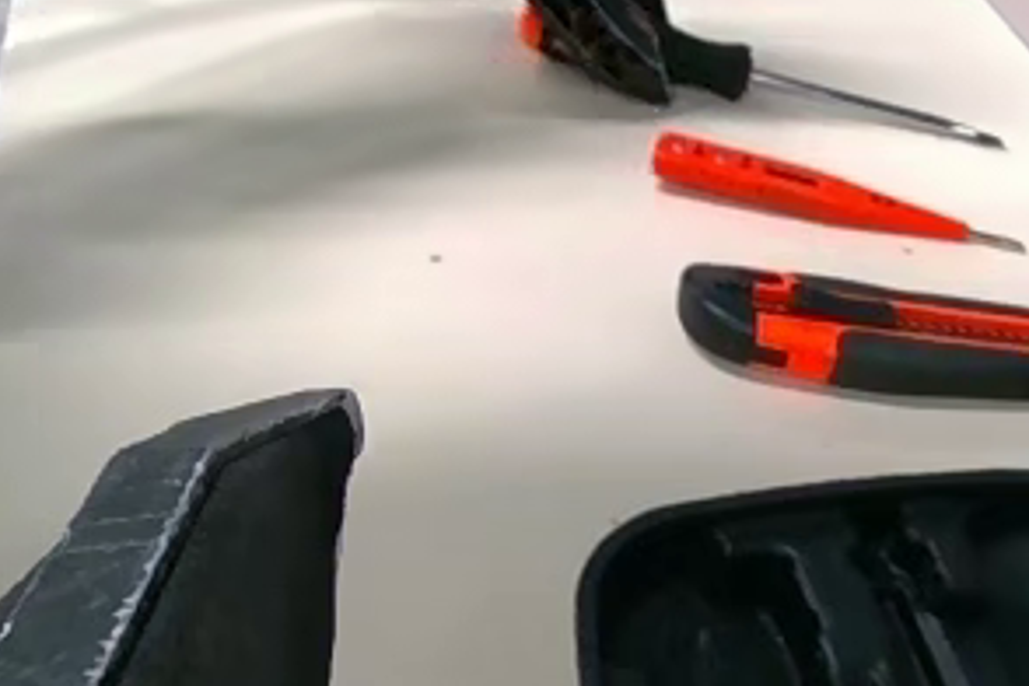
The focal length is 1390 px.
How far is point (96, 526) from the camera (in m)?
0.07
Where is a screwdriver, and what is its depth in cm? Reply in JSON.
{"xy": [729, 173], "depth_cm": 43.1}
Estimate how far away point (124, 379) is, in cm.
34.0
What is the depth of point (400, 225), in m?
0.41
